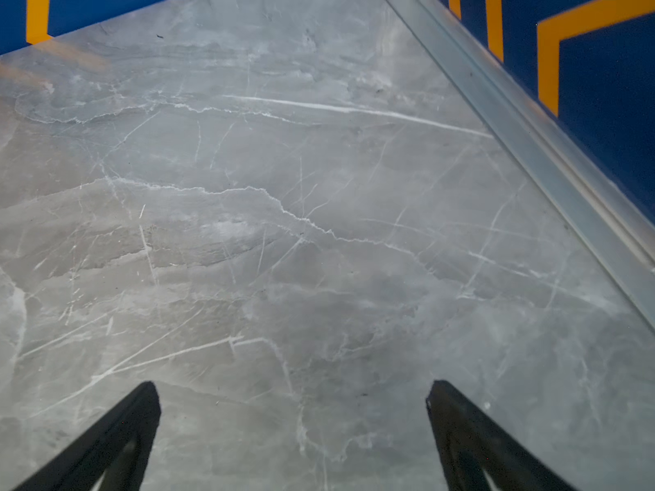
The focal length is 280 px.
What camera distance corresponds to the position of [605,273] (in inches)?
7.29

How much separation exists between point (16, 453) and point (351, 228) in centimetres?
24.3

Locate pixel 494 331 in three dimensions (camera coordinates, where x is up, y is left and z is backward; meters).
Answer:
(-0.045, -0.094, -0.172)

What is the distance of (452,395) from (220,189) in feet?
0.64

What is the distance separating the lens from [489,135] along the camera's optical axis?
226 mm

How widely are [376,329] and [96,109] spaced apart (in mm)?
332

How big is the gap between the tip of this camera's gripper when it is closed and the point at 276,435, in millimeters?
76

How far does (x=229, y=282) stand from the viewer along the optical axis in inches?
7.21

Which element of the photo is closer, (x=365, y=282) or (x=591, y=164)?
(x=365, y=282)

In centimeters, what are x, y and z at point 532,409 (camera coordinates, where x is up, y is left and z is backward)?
(-7.8, -10.3, -15.8)

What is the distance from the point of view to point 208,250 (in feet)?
0.63

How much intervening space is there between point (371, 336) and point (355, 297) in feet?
0.08

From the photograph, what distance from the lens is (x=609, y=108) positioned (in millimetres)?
246

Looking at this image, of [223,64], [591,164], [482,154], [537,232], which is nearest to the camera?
[537,232]

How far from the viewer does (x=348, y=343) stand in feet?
0.56

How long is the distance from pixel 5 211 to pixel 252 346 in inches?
10.04

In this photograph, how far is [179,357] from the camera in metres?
0.17

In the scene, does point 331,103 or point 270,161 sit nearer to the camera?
point 270,161

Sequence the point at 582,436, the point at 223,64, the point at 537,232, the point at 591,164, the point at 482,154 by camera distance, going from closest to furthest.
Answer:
the point at 582,436 → the point at 537,232 → the point at 482,154 → the point at 591,164 → the point at 223,64

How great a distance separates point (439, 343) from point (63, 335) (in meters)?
0.24

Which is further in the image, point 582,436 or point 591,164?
point 591,164

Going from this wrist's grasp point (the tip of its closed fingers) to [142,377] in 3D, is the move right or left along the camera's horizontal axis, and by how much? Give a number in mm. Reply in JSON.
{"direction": "left", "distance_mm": 102}

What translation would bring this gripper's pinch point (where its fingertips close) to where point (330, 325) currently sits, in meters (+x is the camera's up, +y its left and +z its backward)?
(0.002, -0.014, -0.078)

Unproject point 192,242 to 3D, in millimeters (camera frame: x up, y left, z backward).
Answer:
(2, 101, -195)

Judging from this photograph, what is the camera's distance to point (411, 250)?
0.19 metres

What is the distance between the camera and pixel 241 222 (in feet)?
0.66

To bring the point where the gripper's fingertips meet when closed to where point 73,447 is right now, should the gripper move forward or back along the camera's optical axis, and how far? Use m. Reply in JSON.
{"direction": "back", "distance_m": 0.034}
